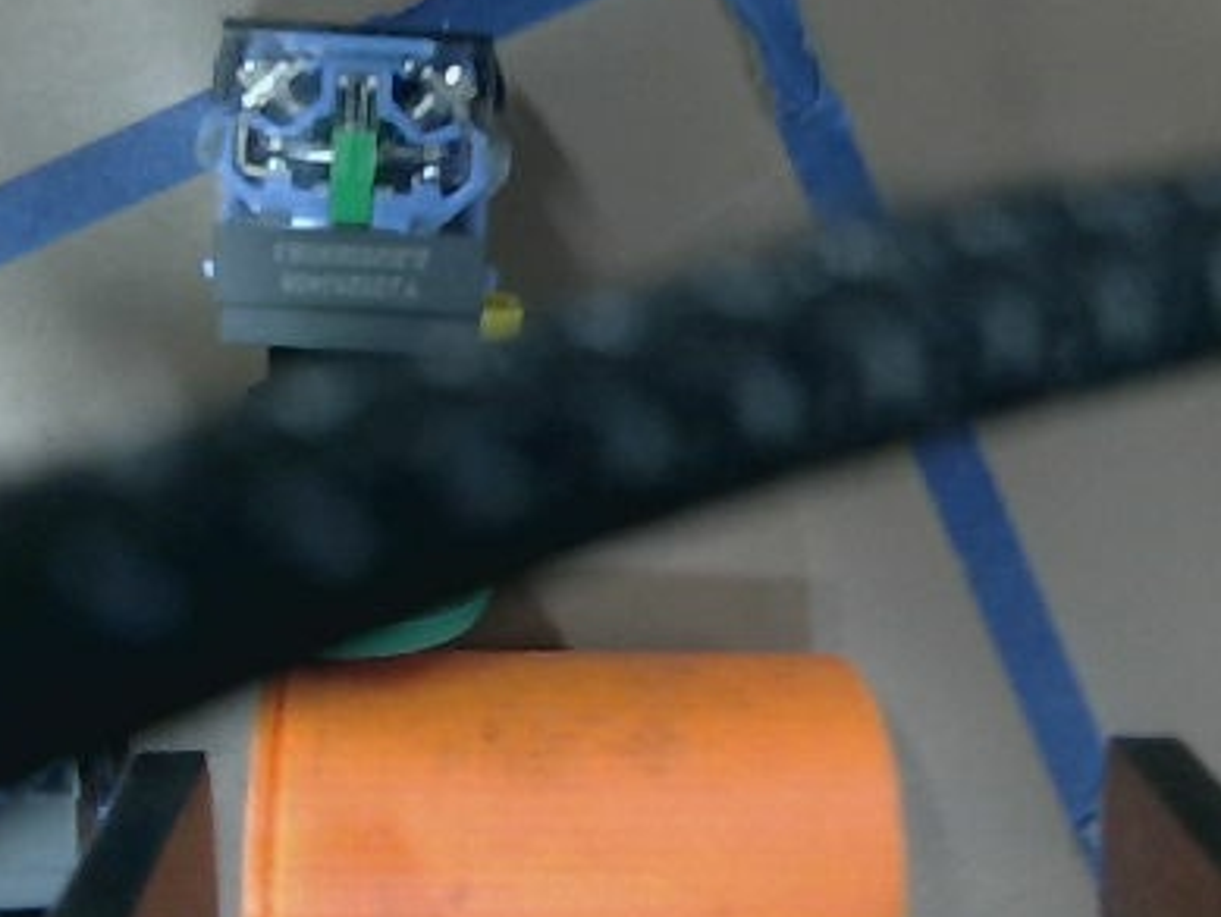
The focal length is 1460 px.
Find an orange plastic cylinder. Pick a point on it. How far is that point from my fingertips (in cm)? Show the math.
Where the fingertips would meet: at (645, 779), depth ≈ 16.0 cm
Orange plastic cylinder: at (494, 830), depth ≈ 18.4 cm
Ahead = object depth − fingertip depth = 18.4 − 16.0 = 2.4 cm
Right of the fingertips ≈ -1.7 cm
Down from the fingertips ≈ 1.5 cm
Total distance = √(ahead² + right² + down²) = √(2.4² + (-1.7)² + 1.5²) = 3.3 cm
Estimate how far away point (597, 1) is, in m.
0.203
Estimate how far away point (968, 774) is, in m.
0.227
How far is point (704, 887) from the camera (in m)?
0.185
